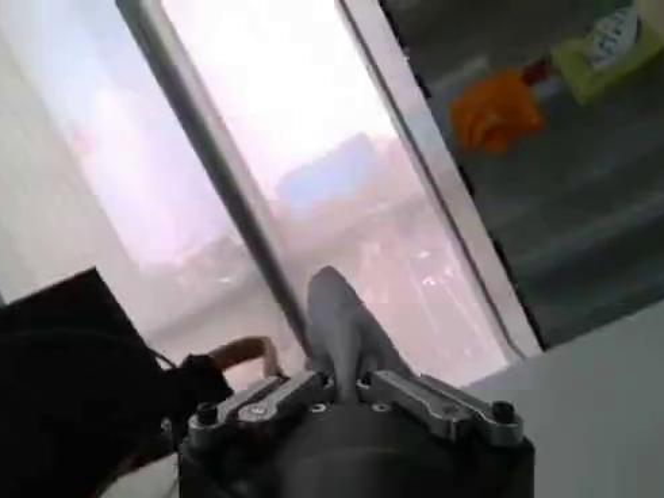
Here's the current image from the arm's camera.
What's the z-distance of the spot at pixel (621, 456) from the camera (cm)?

40.0 centimetres.

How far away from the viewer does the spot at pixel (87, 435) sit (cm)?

66.3 centimetres.

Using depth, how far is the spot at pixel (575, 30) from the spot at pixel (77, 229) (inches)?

77.7 inches.

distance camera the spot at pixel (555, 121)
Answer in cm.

139.9 centimetres.

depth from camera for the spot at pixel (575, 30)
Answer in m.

1.387 metres.

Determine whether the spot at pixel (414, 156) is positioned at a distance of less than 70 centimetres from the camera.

Nope.

